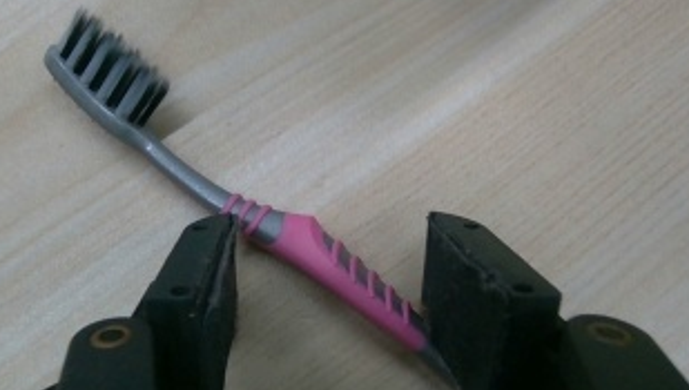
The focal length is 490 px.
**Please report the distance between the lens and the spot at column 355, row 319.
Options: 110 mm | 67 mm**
110 mm

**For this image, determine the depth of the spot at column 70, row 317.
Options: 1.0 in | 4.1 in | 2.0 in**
4.1 in

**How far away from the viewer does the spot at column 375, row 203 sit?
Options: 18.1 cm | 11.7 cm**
11.7 cm

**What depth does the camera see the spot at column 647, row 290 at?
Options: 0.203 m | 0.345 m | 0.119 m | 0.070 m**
0.119 m

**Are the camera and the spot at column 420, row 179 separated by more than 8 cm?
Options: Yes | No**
Yes

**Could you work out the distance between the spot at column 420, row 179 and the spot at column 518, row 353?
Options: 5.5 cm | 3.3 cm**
5.5 cm

